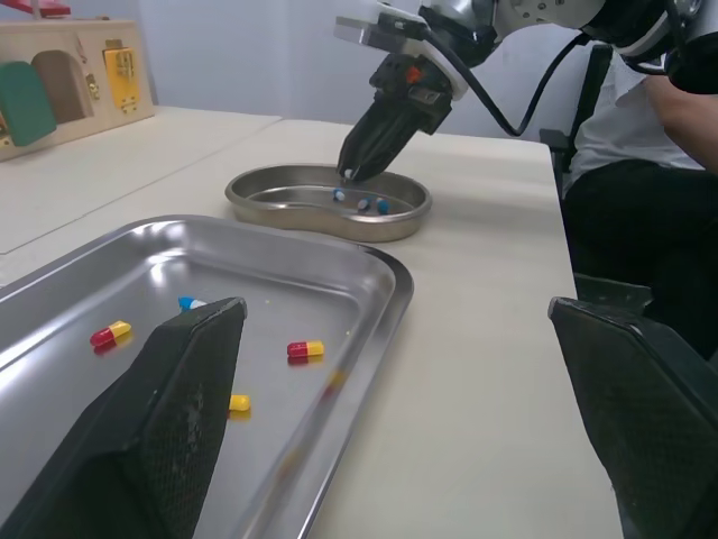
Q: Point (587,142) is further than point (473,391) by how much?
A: roughly 744 millimeters
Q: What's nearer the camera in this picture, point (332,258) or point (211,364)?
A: point (211,364)
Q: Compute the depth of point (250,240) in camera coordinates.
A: roughly 302 millimeters
